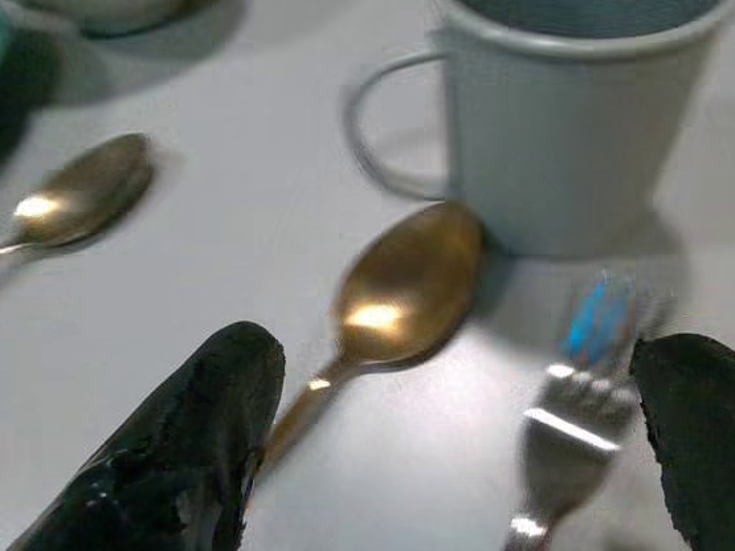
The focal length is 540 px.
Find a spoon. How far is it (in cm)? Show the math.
Location: (98, 186)
Edges: (57, 172), (99, 232)
Span in pixels = √((99 - 57)² + (232 - 172)²) = 73 px
Physical span ≈ 2.8 cm
Distance from the camera = focal length · physical span / span in pixels = 540 · 2.8 / 73 = 20.7 cm
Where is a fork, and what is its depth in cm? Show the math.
Location: (575, 424)
Edges: (522, 445), (601, 483)
Span in pixels = √((601 - 522)² + (483 - 445)²) = 88 px
Physical span ≈ 2.3 cm
Distance from the camera = focal length · physical span / span in pixels = 540 · 2.3 / 88 = 14.1 cm
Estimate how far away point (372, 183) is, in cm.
21.4
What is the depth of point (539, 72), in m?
0.120
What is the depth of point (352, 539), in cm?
14.0
